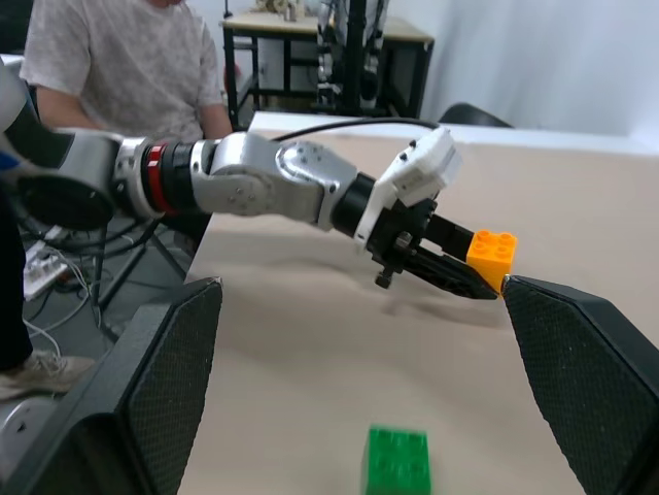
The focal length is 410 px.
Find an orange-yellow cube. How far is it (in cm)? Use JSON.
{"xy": [492, 255], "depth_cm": 32.1}
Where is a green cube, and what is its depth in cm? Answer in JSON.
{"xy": [397, 462], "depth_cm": 19.5}
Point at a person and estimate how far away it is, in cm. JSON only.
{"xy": [133, 63], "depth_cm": 95.2}
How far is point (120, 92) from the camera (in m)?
0.97
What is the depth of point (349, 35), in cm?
129.2
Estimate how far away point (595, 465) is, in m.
0.07
